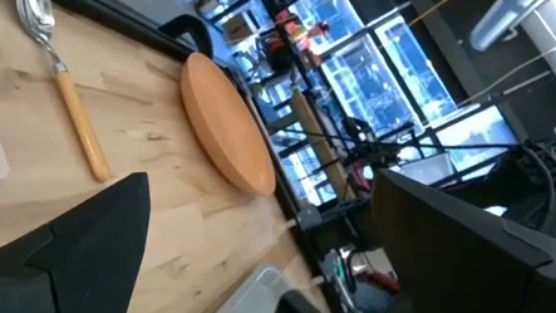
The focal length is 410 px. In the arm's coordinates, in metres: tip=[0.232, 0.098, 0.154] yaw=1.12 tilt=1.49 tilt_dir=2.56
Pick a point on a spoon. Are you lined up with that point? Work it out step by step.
Spoon: pixel (57, 64)
Going straight down, the gripper lands: left of the picture
Error right in the picture ≈ -0.034 m (measured in the arm's xy plane; from this camera angle, the point appears right of the landing spot)
Error up in the picture ≈ 0.237 m
Picture right, in the arm's axes = (cos(yaw), sin(yaw)) = (cos(1.12), sin(1.12)) = (0.436, 0.900)
Picture up, in the arm's axes = (-sin(yaw), cos(yaw)) = (-0.900, 0.436)
Move = error right × picture right + error up × picture up = -0.034 × (0.436, 0.900) + 0.237 × (-0.900, 0.436) = (-0.228, 0.073) m
New position = tip + move = (0.232, 0.098) + (-0.228, 0.073) = (0.004, 0.171) m
Length of the move = √((-0.228)² + 0.073²) = 0.239 m
Lined up (within 0.02 m)? 0.239 ≥ 0.02, so no
